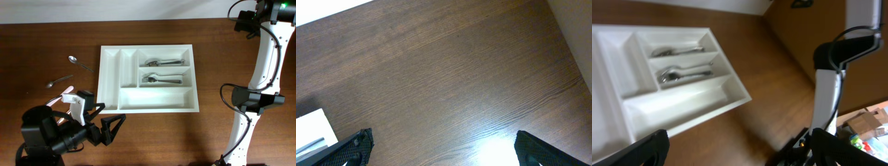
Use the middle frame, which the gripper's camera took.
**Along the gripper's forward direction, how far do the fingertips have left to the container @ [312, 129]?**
16.6 cm

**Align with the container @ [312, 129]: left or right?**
left

